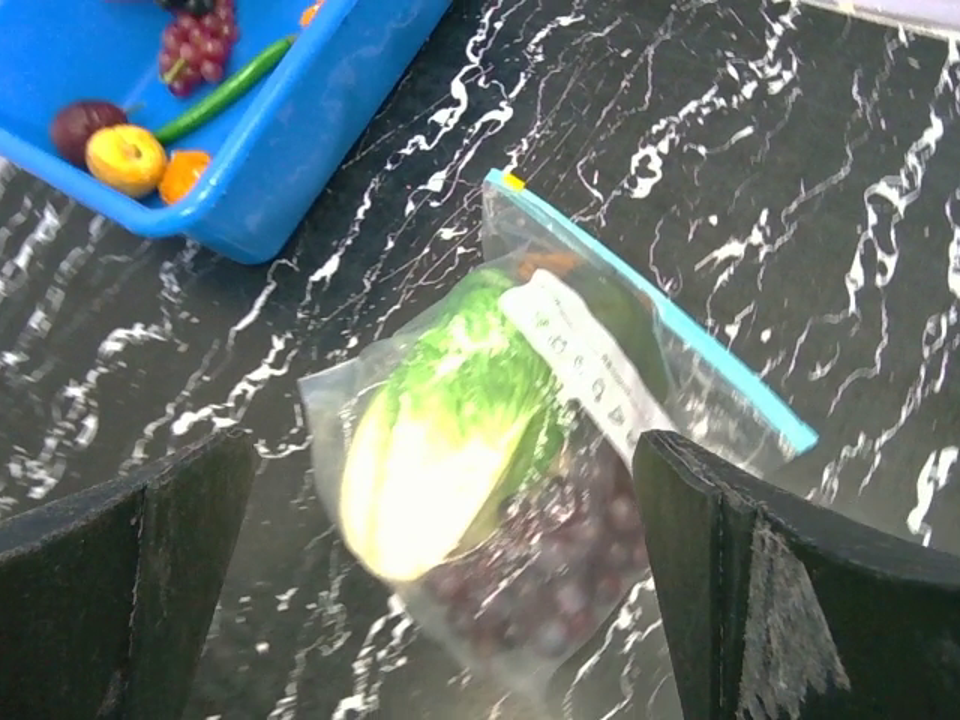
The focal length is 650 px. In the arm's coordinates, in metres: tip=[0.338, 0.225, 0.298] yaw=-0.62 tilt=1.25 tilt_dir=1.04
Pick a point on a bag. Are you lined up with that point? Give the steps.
Bag: pixel (479, 423)
Going straight down, the gripper lands at: (568, 548)
Offset right in the image ≈ -0.031 m
Offset up in the image ≈ 0.053 m
Image right, in the arm's axes = (cos(yaw), sin(yaw)) = (cos(-0.62), sin(-0.62)) = (0.814, -0.581)
Image up, in the arm's axes = (-sin(yaw), cos(yaw)) = (0.581, 0.814)
Move = offset right × image right + offset up × image up = -0.031 × (0.814, -0.581) + 0.053 × (0.581, 0.814) = (0.006, 0.061) m
New position = tip + move = (0.338, 0.225) + (0.006, 0.061) = (0.344, 0.286) m
Distance to move = √(0.006² + 0.061²) = 0.061 m
Lined up (within 0.02 m)? 0.061 ≥ 0.02, so no
